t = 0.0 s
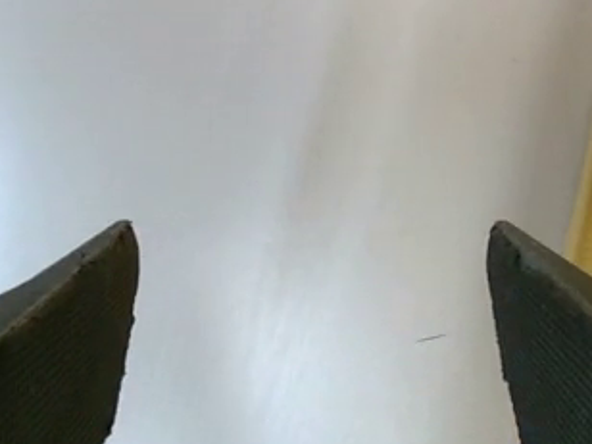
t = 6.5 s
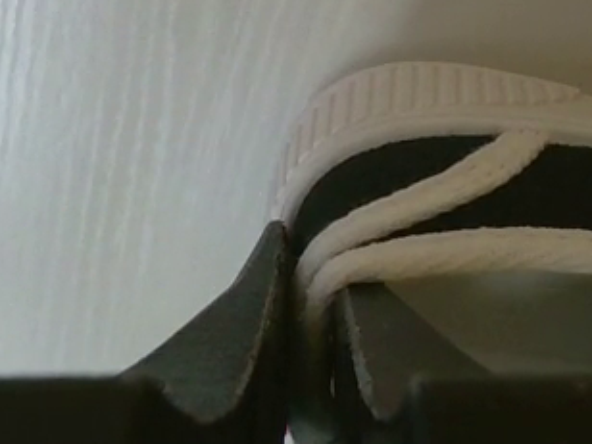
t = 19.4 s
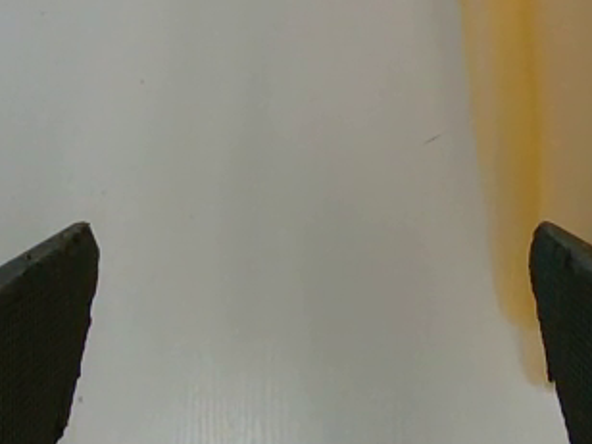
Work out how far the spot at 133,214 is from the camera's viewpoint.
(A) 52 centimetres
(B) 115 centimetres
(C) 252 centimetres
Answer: A
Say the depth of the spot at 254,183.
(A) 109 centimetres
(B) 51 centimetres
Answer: B
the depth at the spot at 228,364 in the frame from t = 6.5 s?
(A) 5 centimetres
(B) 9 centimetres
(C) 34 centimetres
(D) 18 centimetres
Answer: B
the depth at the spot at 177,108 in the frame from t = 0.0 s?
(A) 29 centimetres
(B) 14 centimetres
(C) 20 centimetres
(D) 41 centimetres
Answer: A
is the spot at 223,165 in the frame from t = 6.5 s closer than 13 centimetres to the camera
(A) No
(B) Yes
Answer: A
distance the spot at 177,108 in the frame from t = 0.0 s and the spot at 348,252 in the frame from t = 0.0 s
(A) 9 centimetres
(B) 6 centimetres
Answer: A
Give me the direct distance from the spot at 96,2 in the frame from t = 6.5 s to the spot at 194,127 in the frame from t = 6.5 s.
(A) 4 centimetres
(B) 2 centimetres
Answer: A
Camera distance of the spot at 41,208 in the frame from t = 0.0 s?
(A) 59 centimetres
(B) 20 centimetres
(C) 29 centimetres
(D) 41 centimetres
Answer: C
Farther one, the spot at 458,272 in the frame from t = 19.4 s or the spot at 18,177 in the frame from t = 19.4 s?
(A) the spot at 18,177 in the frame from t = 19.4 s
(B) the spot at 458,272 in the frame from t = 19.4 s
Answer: A
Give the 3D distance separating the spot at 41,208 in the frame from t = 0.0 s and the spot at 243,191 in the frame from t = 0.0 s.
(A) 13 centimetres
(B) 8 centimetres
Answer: B
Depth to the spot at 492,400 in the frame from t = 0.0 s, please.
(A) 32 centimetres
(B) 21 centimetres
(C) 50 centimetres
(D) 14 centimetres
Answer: A
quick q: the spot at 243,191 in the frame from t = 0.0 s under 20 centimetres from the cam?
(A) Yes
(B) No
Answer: B
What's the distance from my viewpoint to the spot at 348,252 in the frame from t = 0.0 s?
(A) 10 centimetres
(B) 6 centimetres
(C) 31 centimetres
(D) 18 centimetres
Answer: C
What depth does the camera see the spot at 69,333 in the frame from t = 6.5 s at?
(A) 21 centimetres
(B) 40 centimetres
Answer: A
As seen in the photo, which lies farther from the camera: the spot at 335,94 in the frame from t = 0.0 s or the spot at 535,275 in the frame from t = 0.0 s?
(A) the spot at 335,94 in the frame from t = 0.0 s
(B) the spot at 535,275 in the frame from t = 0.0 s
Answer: A
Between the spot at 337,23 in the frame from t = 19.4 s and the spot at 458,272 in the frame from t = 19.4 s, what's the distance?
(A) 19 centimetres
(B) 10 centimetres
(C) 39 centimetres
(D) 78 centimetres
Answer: A
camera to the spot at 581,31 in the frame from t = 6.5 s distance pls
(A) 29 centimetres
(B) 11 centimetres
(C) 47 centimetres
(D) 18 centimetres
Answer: D
